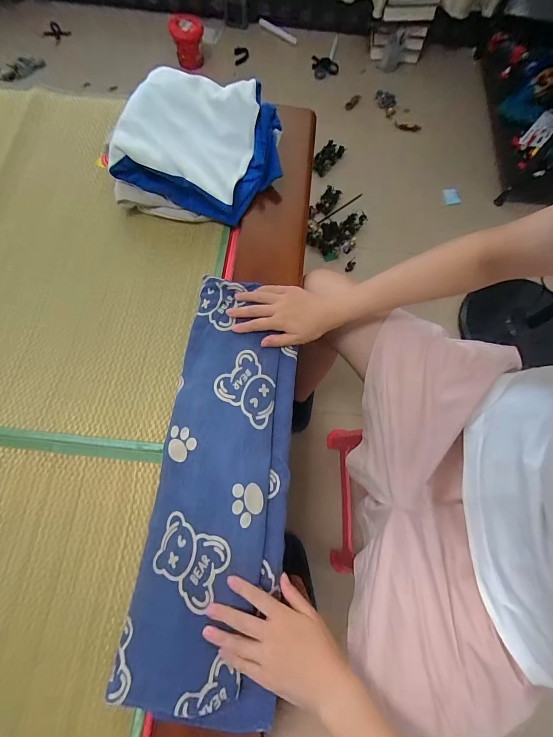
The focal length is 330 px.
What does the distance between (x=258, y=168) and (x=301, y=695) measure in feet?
2.366

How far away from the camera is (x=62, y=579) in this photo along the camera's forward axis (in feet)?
1.418

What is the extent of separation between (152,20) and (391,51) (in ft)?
3.101

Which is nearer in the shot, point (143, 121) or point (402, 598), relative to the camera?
point (402, 598)

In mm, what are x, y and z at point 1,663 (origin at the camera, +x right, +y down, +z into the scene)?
(-336, 360, 404)

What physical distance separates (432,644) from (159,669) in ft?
0.992

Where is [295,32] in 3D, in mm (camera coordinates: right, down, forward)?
(78, -1388, 1366)

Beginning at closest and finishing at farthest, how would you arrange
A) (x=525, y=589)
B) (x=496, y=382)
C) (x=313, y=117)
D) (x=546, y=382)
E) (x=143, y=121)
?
(x=525, y=589) → (x=546, y=382) → (x=496, y=382) → (x=143, y=121) → (x=313, y=117)

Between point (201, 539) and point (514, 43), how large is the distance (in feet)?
6.791

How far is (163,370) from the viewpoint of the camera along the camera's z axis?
533 millimetres

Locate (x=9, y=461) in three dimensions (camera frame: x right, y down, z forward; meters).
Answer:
(-0.389, 0.135, 0.481)

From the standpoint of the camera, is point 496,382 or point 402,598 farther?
point 496,382

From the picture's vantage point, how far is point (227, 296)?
52.4cm

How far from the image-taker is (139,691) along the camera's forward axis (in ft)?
1.203

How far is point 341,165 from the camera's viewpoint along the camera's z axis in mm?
1251

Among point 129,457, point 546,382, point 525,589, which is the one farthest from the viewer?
point 129,457

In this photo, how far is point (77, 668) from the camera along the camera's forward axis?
0.407 meters

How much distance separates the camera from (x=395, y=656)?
1.163 feet

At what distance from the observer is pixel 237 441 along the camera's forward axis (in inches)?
17.53

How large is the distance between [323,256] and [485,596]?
99.2 cm

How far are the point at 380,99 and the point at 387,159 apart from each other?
24.9cm

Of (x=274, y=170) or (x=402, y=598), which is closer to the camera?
(x=402, y=598)

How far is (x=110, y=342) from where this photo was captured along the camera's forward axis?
53.6cm
